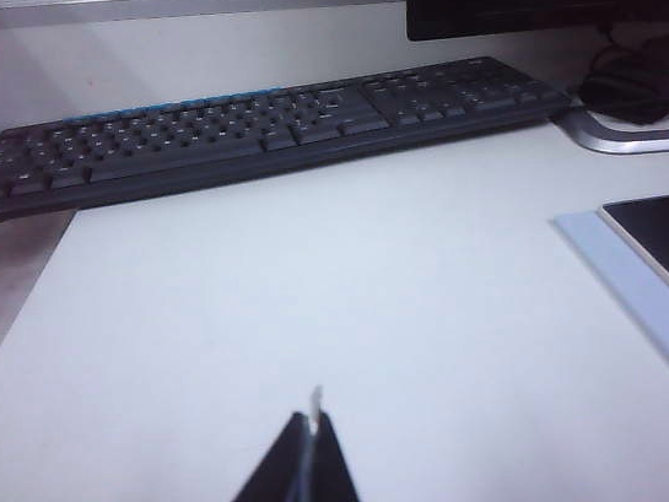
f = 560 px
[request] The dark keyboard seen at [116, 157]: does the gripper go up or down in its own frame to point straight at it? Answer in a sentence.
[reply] It's down in the gripper's frame.
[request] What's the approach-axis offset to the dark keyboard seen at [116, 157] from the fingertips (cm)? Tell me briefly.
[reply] Something like 26.3 cm.
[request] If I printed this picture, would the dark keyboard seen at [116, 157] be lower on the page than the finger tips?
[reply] No.
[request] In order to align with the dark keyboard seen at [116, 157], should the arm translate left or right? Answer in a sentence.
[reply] That's left.
